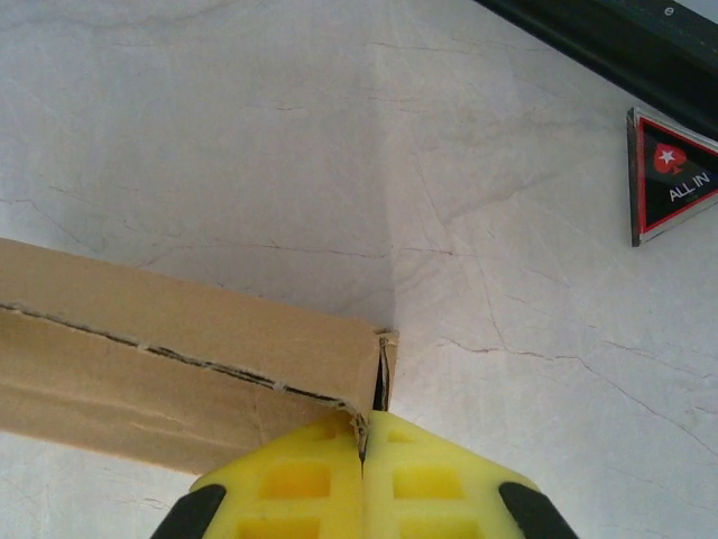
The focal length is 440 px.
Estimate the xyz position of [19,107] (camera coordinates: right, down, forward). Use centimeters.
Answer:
(-21.5, -10.5, 28.0)

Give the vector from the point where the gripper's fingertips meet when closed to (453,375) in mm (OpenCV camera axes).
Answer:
(51, 20, 138)

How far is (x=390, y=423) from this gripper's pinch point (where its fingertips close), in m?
0.012

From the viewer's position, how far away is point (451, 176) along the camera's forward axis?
23.7 centimetres

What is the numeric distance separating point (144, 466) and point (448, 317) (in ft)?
0.637

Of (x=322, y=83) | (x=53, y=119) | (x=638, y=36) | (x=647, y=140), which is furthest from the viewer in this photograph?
(x=53, y=119)

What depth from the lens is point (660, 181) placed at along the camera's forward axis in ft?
0.707

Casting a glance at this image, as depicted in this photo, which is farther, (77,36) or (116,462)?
(77,36)

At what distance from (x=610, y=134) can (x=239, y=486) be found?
9.61 inches

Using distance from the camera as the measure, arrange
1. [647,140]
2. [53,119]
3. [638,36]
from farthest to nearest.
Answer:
[53,119], [647,140], [638,36]

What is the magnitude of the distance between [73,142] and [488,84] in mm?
252

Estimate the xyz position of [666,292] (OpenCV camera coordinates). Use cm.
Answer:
(15.7, 1.1, 21.8)

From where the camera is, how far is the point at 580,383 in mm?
222

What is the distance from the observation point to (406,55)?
245mm

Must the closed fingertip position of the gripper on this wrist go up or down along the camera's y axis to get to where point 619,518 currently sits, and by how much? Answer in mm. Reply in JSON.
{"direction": "down", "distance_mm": 87}

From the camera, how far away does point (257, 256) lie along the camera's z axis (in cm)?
25.1

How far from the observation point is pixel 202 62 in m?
0.263

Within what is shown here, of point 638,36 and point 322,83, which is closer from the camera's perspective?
point 638,36

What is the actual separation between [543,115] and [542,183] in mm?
37

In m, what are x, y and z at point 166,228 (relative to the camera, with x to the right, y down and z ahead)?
(-0.111, -0.025, 0.260)

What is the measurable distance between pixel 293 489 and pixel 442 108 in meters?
0.218

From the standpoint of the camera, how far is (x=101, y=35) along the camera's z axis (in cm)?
27.5

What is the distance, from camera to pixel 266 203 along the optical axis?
0.252 metres

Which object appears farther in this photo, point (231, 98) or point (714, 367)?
point (231, 98)

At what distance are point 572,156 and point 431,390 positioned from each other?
14.3 centimetres

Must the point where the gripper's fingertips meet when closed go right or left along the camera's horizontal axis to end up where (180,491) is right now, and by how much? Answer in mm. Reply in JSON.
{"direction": "left", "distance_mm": 101}

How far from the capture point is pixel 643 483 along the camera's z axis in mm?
215
